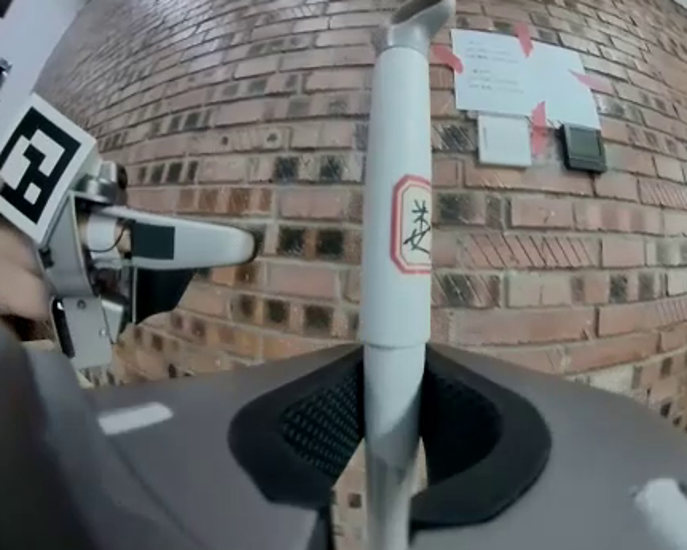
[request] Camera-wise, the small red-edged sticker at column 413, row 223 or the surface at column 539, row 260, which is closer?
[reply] the small red-edged sticker at column 413, row 223
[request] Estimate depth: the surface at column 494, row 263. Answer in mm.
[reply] 309 millimetres
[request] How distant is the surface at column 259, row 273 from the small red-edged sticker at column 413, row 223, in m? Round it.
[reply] 0.36 metres
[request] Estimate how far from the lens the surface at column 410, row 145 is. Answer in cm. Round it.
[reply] 8 centimetres
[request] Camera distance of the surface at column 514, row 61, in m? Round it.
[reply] 0.26 metres
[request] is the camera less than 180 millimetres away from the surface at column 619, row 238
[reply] no
